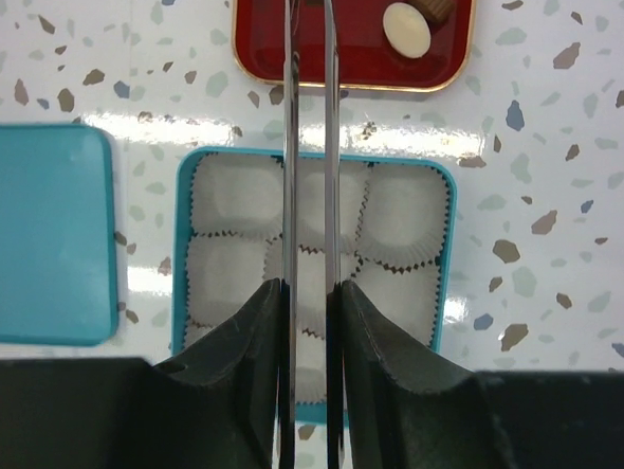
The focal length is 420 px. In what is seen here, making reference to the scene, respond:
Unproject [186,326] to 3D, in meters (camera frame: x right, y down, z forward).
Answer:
(-0.094, 0.069, 0.311)

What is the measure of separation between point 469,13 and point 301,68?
0.398 feet

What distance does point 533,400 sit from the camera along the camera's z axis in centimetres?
3.1

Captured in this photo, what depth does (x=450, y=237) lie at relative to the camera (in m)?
0.265

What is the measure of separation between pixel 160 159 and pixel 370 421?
1.024 ft

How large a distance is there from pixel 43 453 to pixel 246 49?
32.2 centimetres

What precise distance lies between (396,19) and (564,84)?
13.1 cm

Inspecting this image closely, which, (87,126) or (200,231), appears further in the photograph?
(87,126)

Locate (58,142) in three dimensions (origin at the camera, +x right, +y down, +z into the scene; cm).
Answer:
(-20.9, -7.6, 34.2)

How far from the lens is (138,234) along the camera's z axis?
345 mm

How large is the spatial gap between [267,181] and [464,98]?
0.160 meters

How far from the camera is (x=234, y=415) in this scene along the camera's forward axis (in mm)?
60

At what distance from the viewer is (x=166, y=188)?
33.9 centimetres

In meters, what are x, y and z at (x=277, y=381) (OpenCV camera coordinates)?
(-0.010, 0.044, 0.123)

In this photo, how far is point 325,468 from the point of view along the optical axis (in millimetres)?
347

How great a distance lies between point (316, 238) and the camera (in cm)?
31.6

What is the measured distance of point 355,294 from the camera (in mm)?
125

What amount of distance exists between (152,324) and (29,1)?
0.920ft

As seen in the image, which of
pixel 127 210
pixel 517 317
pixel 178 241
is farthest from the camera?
pixel 127 210

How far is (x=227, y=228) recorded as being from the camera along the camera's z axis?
0.316 m

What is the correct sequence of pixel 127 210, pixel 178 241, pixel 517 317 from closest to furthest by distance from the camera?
pixel 178 241, pixel 517 317, pixel 127 210

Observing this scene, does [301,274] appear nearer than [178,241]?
No

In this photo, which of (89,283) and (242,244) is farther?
(89,283)
